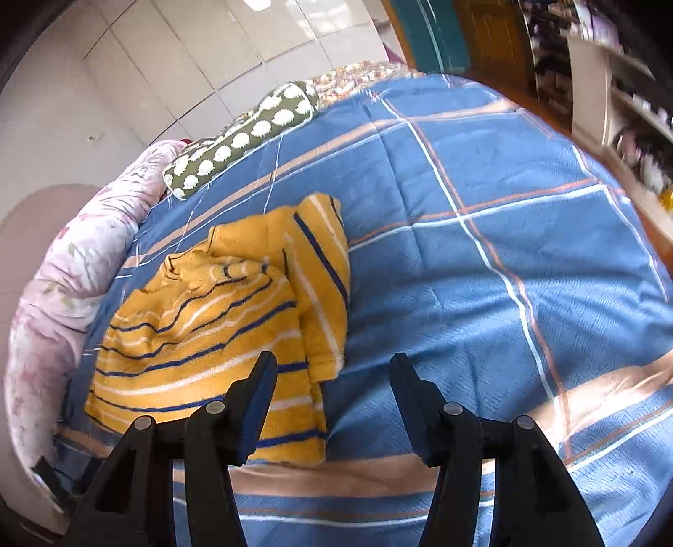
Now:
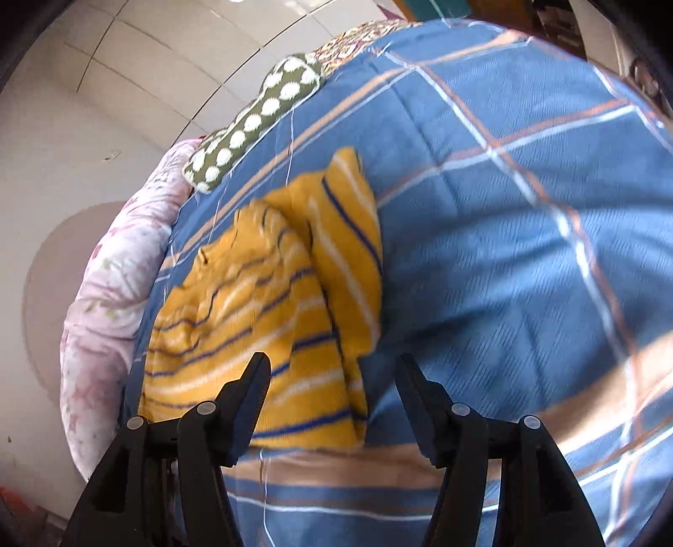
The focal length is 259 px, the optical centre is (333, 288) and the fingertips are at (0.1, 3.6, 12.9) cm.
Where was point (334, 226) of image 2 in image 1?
[308, 261]
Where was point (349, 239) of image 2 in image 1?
[322, 276]
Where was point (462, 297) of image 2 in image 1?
[417, 340]
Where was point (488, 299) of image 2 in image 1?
[439, 343]
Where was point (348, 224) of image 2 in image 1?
[322, 262]
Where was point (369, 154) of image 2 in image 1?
[347, 199]
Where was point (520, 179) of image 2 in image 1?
[480, 246]
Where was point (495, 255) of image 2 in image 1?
[449, 307]
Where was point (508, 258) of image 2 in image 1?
[460, 312]
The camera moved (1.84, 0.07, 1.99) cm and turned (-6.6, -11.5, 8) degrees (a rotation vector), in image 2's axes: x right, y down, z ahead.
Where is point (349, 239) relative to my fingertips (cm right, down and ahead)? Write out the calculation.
In image 1: (322, 276)
Lens distortion: small
With the camera's turn undone = (322, 276) rotated by (6.6, 11.5, -8) degrees = (371, 244)
Parallax in x = 371 − 349 = 22 px
Pixels from centre = 371 − 333 = 38 px
Depth = (focal length × move right − pixels from centre × move ahead) ÷ parallax = (259 × 1.84 − 38 × 1.99) ÷ 22 = (476.56 − 75.62) ÷ 22 = 400.94 ÷ 22 = 18.2 cm
Right of the camera = (x − centre x) × depth ÷ focal length = (349 − 333) × 18.2 ÷ 259 = 1.1 cm
Down from the camera = (y − centre y) × depth ÷ focal length = (239 − 288) × 18.2 ÷ 259 = -3.4 cm
Offset = (right, down, depth) − fingertips = (1.1, -3.4, 18.2) − (0.1, 3.6, 12.9) = (1.0, -7.0, 5.3) cm
Between the fingers? no
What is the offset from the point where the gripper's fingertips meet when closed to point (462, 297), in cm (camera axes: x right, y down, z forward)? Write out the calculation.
In image 1: (417, 340)
Lens distortion: too large to triangulate
Depth ≈ 12.5 cm
Right of the camera ≈ 6.9 cm
Down from the camera ≈ 0.5 cm
Offset = (right, down, depth) − fingertips = (6.9, 0.5, 12.5) − (0.1, 3.6, 12.9) = (6.8, -3.1, -0.4) cm
Between the fingers? no
